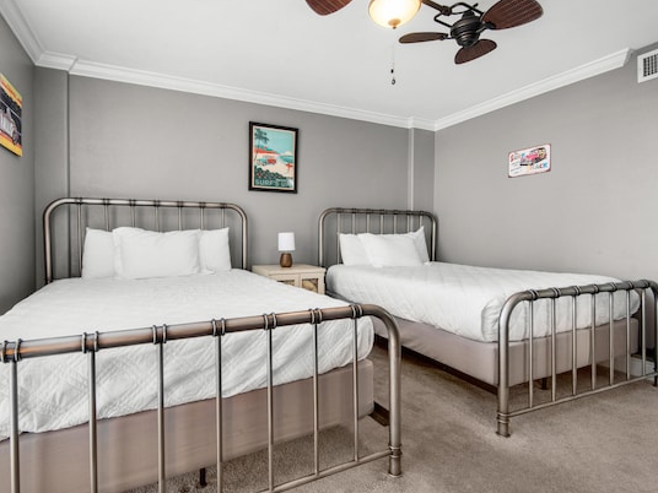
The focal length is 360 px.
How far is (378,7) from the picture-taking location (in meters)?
1.67

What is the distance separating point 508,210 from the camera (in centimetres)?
367

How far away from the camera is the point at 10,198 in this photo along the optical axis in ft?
6.93

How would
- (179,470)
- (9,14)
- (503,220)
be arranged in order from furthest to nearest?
(503,220), (9,14), (179,470)

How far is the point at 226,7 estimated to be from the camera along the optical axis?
211 centimetres

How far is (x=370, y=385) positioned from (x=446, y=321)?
873 mm

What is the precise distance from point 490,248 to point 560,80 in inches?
64.0

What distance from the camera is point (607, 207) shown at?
2.93 m

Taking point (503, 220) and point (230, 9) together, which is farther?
point (503, 220)

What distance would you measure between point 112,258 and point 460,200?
141 inches

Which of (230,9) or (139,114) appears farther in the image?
(139,114)

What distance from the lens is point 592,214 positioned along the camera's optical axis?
302 centimetres

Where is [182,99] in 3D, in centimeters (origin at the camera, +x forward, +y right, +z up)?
(315, -134, 133)

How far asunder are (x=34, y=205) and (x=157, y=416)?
2.43 metres

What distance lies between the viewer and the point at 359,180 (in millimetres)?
4123

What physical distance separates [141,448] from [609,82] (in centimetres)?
384

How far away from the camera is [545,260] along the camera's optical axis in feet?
11.0

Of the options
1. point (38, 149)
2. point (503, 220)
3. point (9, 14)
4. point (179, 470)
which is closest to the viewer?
point (179, 470)

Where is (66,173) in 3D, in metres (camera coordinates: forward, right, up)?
(2.72, -2.11, 0.59)

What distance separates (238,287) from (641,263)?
2862 mm

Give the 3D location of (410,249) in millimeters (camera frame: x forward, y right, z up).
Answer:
(3714, 820, -29)

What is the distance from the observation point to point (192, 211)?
10.5 ft

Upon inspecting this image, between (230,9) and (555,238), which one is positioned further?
(555,238)
